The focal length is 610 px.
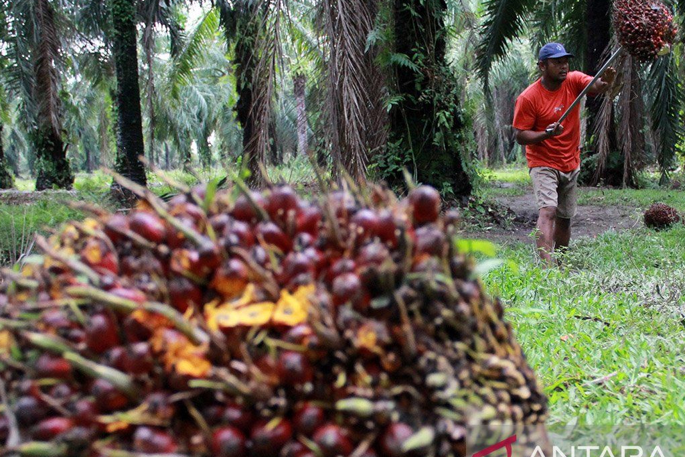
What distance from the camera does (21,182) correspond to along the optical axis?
101 ft

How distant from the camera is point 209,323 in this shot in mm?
914

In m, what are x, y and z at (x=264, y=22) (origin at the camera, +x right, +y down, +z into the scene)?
(-0.57, -1.49, 4.42)

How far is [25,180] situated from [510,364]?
39.0 m

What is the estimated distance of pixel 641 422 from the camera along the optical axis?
174cm

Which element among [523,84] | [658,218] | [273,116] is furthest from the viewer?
[523,84]

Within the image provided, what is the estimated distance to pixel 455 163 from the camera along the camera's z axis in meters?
6.56

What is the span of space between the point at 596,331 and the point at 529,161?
215 centimetres

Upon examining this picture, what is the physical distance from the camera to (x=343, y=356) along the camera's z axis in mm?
892

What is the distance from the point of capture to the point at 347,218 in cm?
103

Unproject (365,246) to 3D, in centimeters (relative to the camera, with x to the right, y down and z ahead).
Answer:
(4, 3, 96)

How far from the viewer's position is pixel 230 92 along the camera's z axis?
2587cm

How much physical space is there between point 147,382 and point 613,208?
301 inches

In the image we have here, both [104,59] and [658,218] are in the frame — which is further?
[104,59]

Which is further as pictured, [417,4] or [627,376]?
[417,4]

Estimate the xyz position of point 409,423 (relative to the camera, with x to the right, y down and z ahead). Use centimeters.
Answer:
(10, 28, 89)

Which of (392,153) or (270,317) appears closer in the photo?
(270,317)

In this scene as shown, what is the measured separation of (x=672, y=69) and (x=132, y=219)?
10869 mm

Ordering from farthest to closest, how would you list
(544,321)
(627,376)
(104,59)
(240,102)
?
1. (104,59)
2. (240,102)
3. (544,321)
4. (627,376)

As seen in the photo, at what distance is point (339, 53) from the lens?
424 centimetres

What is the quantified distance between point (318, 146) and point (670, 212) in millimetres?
3489

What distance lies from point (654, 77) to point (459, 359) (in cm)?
1062

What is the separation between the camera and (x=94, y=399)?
885mm
